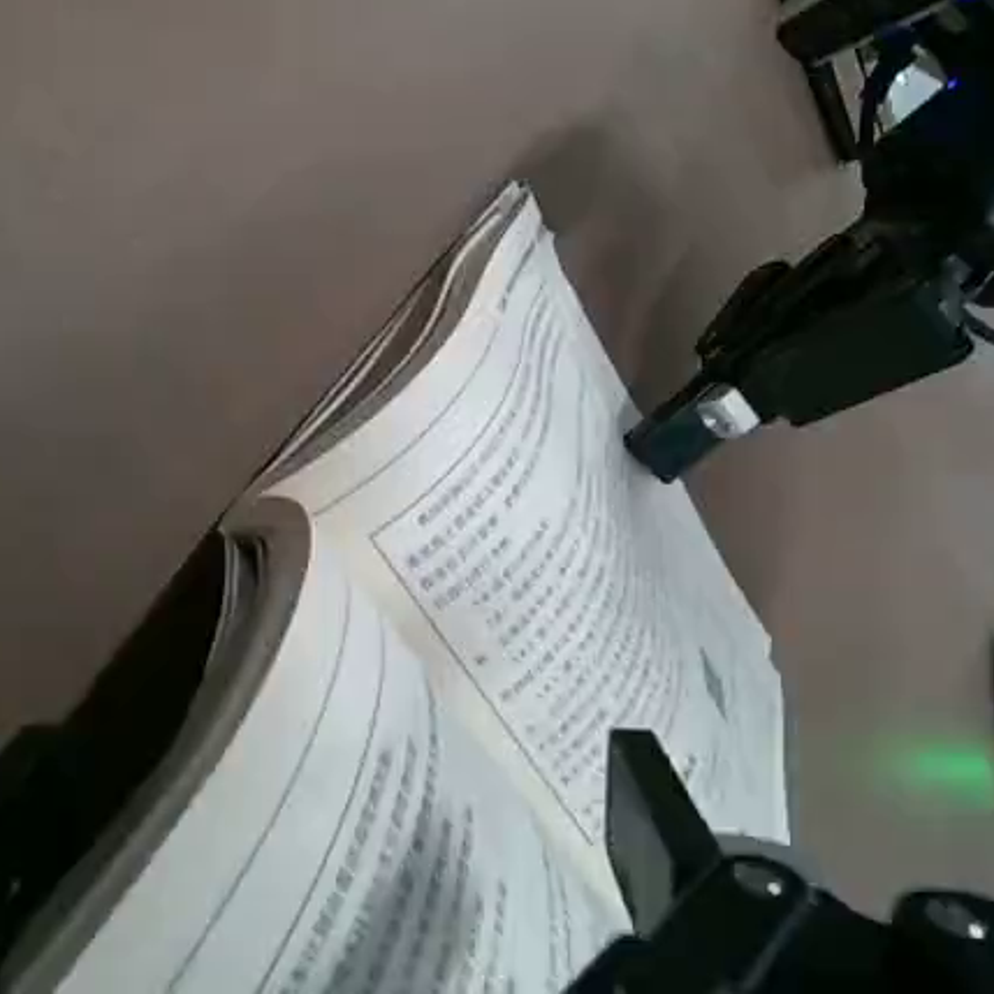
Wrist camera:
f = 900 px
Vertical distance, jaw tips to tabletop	0.045 m
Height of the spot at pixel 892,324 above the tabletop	0.099 m
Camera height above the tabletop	0.164 m
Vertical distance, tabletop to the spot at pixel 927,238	0.107 m
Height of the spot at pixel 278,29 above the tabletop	0.000 m
